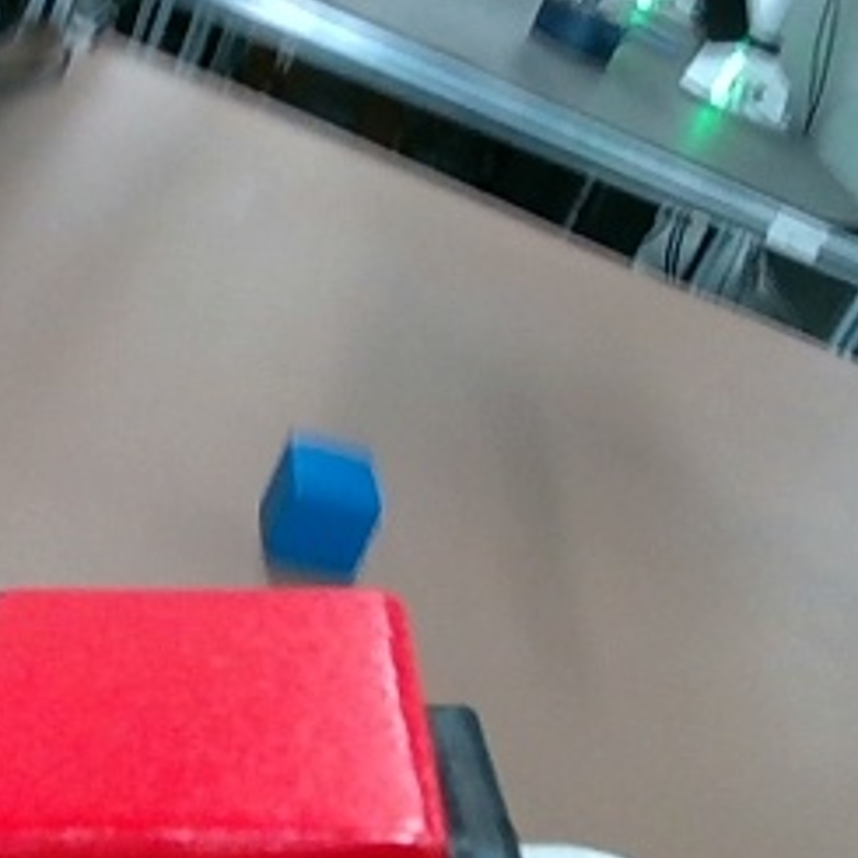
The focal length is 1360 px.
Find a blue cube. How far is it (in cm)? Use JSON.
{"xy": [323, 495], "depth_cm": 69.3}
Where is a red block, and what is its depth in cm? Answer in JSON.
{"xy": [162, 845], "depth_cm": 11.3}
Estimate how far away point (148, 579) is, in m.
0.66
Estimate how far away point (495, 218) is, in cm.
140.7
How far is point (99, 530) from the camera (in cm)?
67.9
